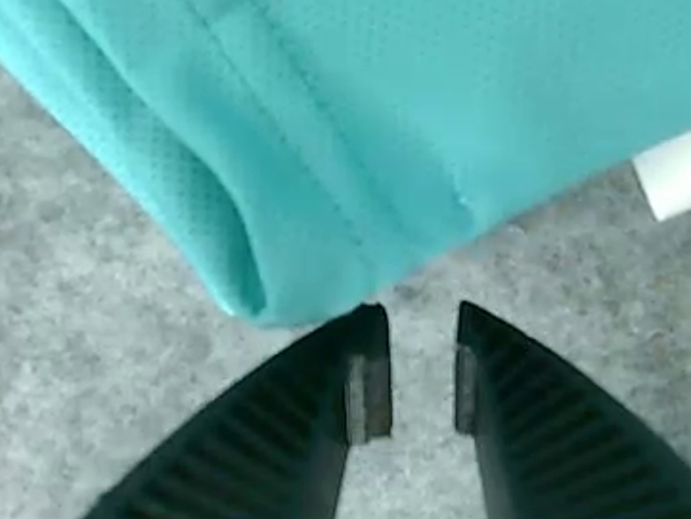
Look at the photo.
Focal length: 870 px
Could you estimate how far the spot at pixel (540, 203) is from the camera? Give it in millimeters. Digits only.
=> 127
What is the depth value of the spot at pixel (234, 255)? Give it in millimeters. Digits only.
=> 126
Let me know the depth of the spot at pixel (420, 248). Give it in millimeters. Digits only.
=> 129
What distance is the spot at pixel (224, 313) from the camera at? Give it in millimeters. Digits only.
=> 138
